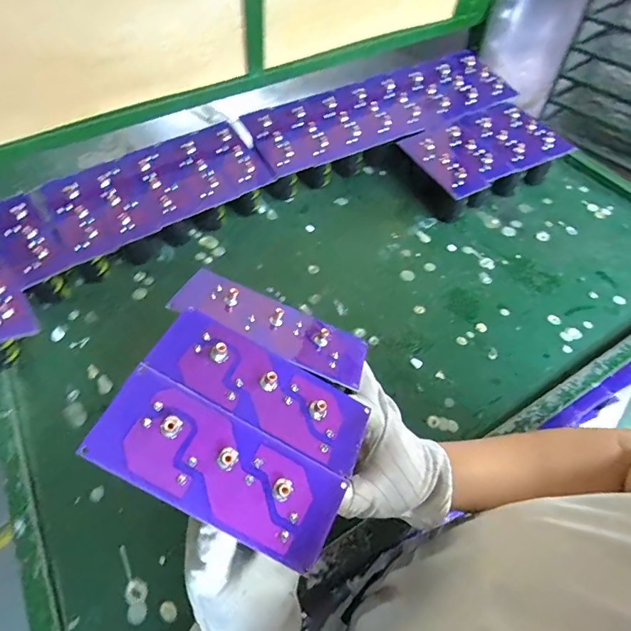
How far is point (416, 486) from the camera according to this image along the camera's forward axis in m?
0.301

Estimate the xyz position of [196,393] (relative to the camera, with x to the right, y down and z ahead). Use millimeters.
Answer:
(-68, 44, 240)

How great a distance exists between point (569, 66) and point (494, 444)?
2.666 metres

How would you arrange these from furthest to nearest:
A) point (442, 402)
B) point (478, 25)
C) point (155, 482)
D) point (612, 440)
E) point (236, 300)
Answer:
point (478, 25) → point (442, 402) → point (612, 440) → point (236, 300) → point (155, 482)

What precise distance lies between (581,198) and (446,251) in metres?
0.245

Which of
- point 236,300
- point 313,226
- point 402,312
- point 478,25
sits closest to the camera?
point 236,300

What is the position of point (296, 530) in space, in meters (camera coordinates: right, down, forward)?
(-0.010, 0.119, 0.233)

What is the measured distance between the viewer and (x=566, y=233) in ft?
1.920

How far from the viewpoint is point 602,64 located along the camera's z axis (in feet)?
6.927

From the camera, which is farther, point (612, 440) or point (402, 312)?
point (402, 312)

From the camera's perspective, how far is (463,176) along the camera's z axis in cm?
57.1

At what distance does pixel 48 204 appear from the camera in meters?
0.522

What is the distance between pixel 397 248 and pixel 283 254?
0.152 meters

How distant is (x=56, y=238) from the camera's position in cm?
49.9

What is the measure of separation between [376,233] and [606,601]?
460 millimetres

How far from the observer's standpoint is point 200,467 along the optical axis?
0.229 m

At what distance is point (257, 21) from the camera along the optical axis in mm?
507

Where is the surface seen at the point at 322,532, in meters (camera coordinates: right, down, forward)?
(0.004, 0.122, 0.238)

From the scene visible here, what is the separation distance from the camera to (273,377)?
10.20 inches

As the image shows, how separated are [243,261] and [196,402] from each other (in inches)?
13.15

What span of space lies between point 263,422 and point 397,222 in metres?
0.419

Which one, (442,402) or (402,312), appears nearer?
(442,402)

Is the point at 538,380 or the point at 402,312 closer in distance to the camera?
the point at 538,380
